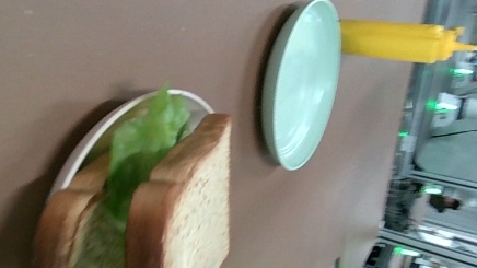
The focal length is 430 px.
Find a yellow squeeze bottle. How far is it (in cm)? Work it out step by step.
Pixel: (404, 42)
Edges: (408, 61), (410, 25)
Span in pixels = sqrt((410 - 408)**2 + (61 - 25)**2) = 36 px
Real span ~ 4.6 cm
Distance = focal length * real span / span in pixels = 430 * 4.6 / 36 = 54.9 cm
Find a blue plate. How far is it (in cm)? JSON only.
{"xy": [301, 77], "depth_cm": 52.4}
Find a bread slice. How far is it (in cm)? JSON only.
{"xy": [177, 230], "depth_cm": 20.9}
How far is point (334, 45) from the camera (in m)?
0.551
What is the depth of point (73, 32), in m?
0.240
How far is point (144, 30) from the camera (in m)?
0.287
